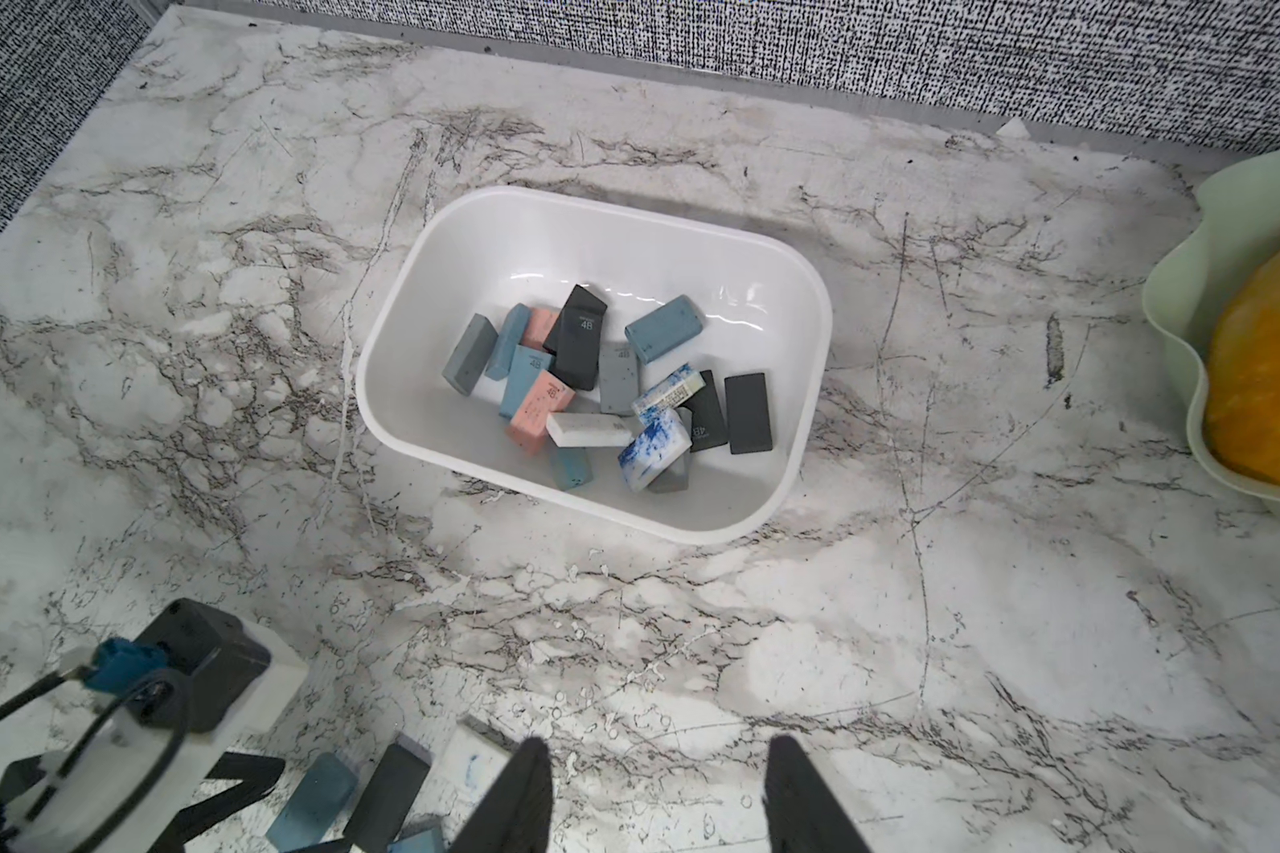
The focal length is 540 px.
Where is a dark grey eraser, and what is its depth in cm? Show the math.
Position in the image: (469, 359)
Endpoints: (454, 388), (489, 321)
Apparent span = sqrt((489 - 454)^2 + (388 - 321)^2) = 76 px
Physical span: about 4.7 cm
Depth = focal length * physical span / apparent span = 540 * 4.7 / 76 = 33.4 cm
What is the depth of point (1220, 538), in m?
0.290
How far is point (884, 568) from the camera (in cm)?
30.4
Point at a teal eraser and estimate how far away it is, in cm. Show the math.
Position in the image: (512, 333)
Endpoints: (493, 379), (522, 304)
Apparent span = sqrt((522 - 493)^2 + (379 - 304)^2) = 80 px
Physical span: about 5.0 cm
Depth = focal length * physical span / apparent span = 540 * 5.0 / 80 = 33.8 cm
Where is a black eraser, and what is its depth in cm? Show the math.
Position in the image: (742, 387)
Endpoints: (743, 375), (752, 451)
Apparent span = sqrt((752 - 743)^2 + (451 - 375)^2) = 77 px
Physical span: about 4.6 cm
Depth = focal length * physical span / apparent span = 540 * 4.6 / 77 = 32.3 cm
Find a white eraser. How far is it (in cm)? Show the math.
Position in the image: (581, 430)
Endpoints: (547, 429), (629, 429)
Apparent span = 629 - 547 = 82 px
Physical span: about 4.8 cm
Depth = focal length * physical span / apparent span = 540 * 4.8 / 82 = 31.6 cm
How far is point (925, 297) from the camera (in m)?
0.352
